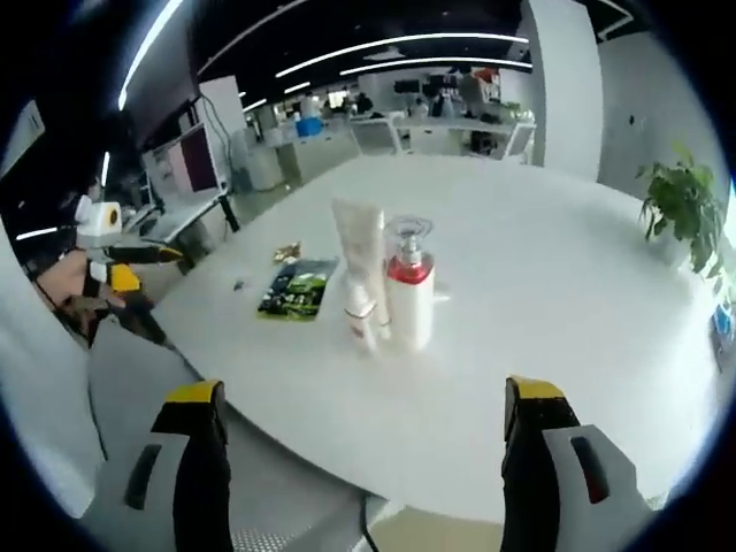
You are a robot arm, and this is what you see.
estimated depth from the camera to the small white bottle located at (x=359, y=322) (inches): 10.0
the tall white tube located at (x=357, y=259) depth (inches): 9.7
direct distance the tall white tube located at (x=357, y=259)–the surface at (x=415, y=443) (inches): 8.0
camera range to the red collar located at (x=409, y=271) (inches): 8.6
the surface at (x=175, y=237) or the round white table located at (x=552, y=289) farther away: surface at (x=175, y=237)
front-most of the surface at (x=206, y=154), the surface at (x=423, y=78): surface at (x=206, y=154)
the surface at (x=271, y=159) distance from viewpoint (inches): 132.5
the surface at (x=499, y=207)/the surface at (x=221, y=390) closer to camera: surface at (x=221, y=390)
